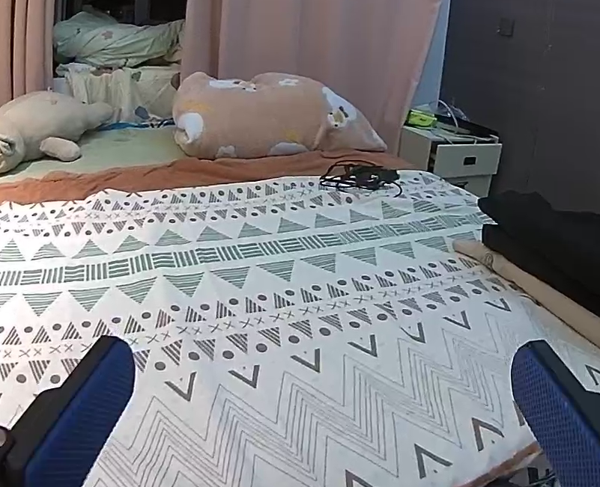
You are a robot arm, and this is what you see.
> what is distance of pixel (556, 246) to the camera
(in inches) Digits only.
24.5
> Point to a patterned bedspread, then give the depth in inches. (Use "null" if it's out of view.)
(188, 303), 25.2 inches
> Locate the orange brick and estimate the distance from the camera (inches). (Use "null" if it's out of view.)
null
